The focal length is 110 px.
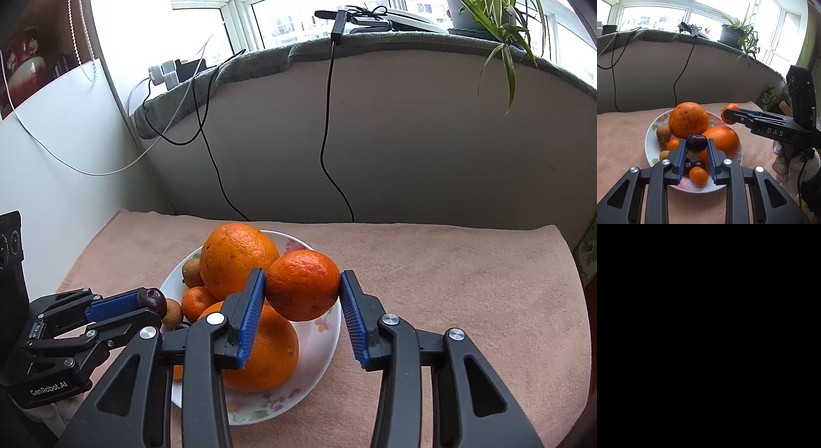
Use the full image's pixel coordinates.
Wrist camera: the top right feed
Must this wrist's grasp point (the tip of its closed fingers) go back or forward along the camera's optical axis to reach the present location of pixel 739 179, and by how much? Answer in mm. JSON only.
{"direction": "back", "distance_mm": 70}

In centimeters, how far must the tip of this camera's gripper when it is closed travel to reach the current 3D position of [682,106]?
7.3

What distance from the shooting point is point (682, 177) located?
0.433ft

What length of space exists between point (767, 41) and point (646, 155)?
6.983ft

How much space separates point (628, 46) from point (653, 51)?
0.086 m

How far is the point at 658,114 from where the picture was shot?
237 mm

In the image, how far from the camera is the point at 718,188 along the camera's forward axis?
0.121 metres

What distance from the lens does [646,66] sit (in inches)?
10.66

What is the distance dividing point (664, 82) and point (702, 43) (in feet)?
0.636

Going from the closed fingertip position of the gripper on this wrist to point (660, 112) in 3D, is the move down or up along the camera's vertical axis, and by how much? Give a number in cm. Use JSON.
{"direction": "up", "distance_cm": 3.8}

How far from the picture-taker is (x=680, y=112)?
0.169 m

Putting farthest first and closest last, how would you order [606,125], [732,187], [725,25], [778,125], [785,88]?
[785,88] > [725,25] > [606,125] > [778,125] > [732,187]

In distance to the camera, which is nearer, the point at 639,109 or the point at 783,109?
the point at 639,109

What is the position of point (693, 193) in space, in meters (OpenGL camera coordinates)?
(-0.020, -0.129, -0.130)

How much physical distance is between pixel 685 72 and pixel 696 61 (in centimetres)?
5.7

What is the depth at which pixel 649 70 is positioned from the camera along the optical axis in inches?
11.14

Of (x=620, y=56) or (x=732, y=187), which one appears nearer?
(x=732, y=187)

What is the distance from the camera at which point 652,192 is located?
0.042m

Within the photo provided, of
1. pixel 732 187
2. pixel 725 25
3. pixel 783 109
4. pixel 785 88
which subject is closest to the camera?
pixel 732 187

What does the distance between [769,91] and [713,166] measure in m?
0.822

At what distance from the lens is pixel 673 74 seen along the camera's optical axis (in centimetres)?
34.0

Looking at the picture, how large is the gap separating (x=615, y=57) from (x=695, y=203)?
409mm

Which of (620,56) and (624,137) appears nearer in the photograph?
(624,137)

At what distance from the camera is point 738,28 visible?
0.333 m

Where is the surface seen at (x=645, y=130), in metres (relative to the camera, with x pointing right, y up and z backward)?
(-0.131, -0.037, -0.187)

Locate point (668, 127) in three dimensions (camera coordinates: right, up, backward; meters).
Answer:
(-0.067, -0.026, -0.165)

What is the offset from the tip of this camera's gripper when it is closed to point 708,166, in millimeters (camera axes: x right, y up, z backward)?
(17, -56, -39)
